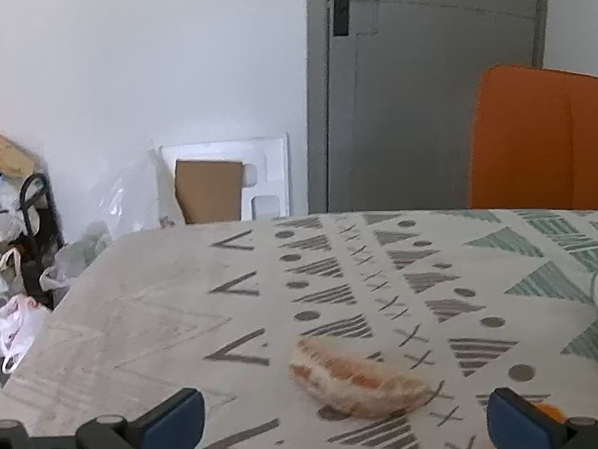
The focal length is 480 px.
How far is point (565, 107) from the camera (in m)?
0.749
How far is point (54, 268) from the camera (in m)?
1.392
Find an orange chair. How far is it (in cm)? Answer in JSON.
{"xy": [574, 141], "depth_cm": 76.4}
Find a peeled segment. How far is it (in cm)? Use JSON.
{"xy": [358, 386], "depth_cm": 25.9}
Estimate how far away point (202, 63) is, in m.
1.418
